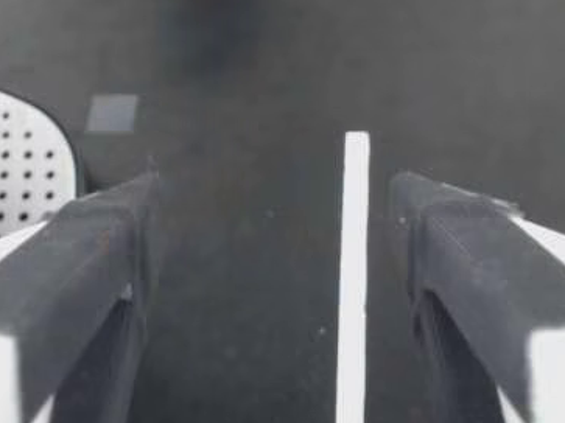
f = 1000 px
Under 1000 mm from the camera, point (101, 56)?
Yep
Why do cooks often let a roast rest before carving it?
Resting helps the meat keep more of its juices when it is cut.
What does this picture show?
Two dark gripper fingers frame a dark surface with a narrow white strip, a small pale grey square and part of a white rounded object dotted with holes.
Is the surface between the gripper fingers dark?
Yes, the surface between the fingers is dark.
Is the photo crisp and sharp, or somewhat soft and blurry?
The photo is somewhat soft and blurry.
